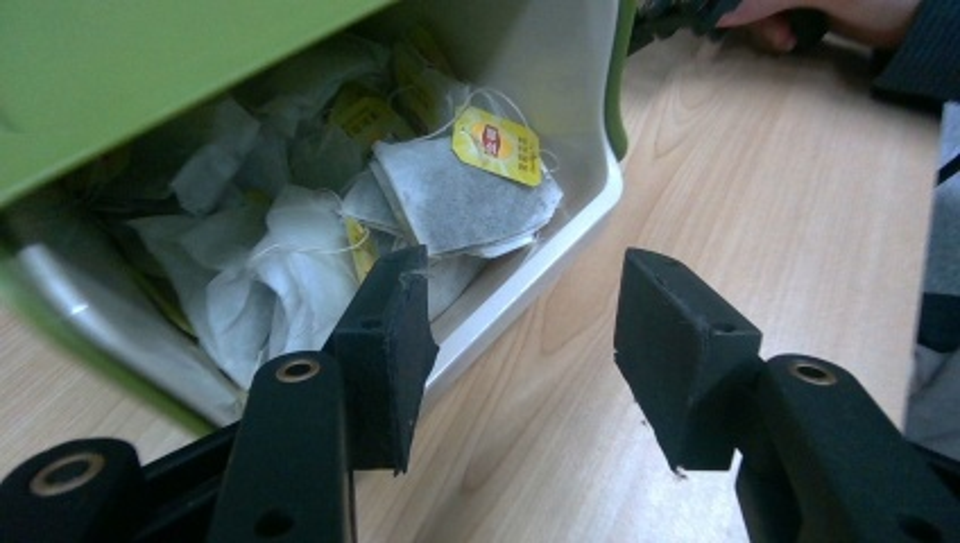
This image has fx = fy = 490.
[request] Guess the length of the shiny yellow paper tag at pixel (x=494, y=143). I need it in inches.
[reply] Around 1.2 inches.
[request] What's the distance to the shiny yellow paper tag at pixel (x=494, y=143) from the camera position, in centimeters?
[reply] Around 16.3 centimeters.
